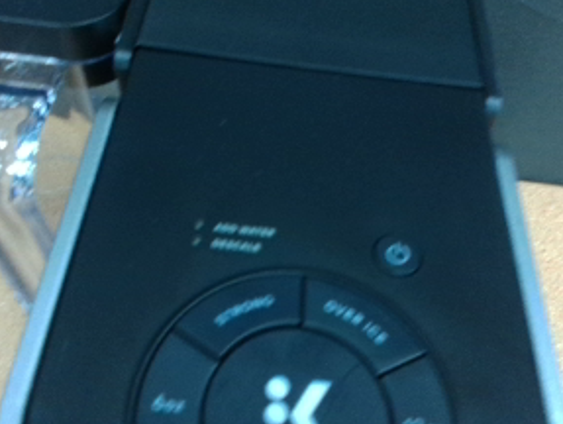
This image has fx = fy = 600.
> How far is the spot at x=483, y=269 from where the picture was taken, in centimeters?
14.9 centimeters
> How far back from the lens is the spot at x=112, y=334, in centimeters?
13.1 centimeters
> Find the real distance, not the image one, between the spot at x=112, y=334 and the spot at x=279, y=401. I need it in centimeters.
3.9 centimeters
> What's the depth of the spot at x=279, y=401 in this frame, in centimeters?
12.6 centimeters
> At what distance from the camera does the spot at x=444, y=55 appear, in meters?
0.194 meters
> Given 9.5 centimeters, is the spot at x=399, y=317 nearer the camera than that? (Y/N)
N
